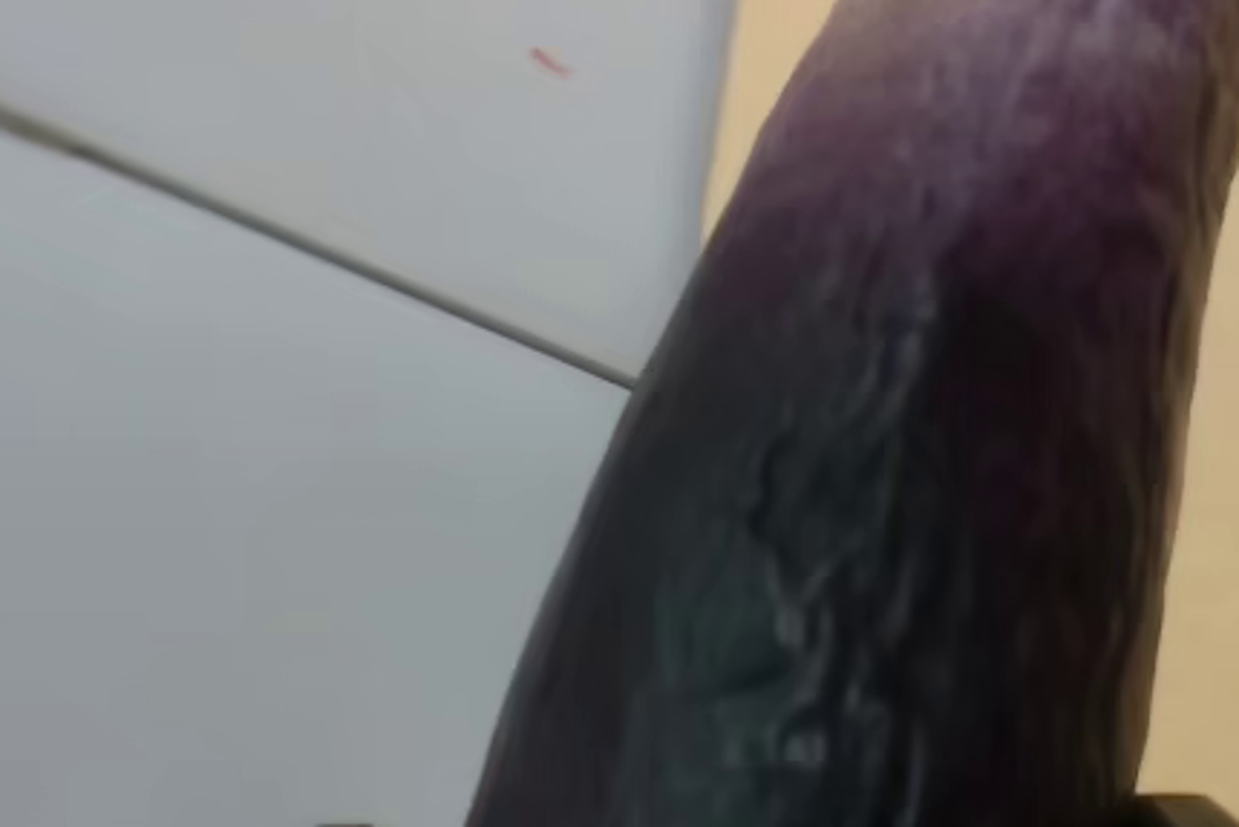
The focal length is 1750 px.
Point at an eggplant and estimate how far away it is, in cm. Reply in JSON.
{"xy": [903, 560], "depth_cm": 9.4}
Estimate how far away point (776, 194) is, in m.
0.109
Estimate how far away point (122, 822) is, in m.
0.387
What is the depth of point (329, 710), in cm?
41.6
